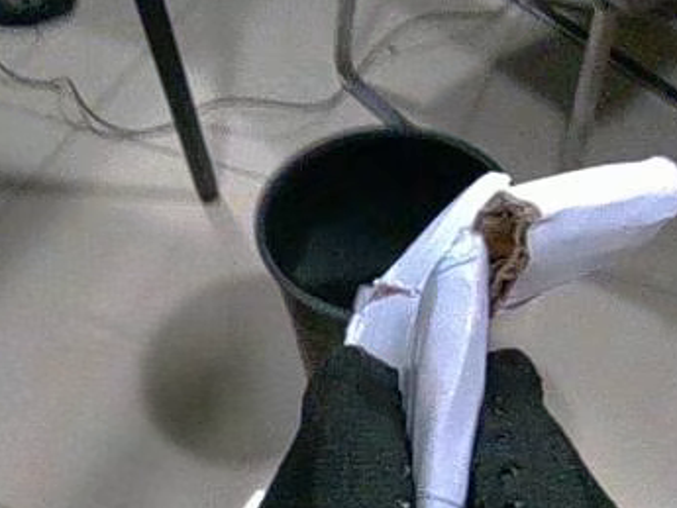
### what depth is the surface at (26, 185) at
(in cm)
112.4 cm or so.

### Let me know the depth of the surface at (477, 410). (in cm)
Somewhere near 7.3 cm.

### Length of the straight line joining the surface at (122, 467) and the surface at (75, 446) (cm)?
About 6.2 cm.

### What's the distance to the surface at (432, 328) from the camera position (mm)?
76 mm, roughly.

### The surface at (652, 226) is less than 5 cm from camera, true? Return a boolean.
false

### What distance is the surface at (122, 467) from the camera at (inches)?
About 33.5 in.

